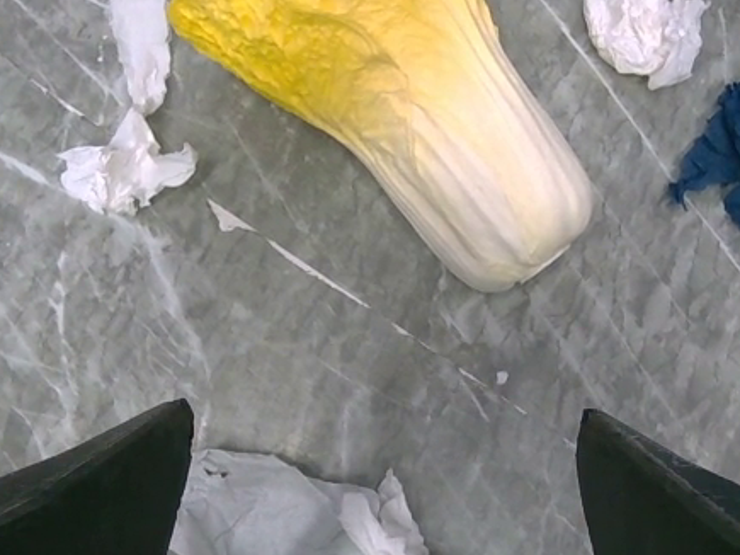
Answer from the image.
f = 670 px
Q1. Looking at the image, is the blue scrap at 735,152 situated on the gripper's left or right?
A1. From what I can see, right.

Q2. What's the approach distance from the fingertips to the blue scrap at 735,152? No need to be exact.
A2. About 22 cm, forward only.

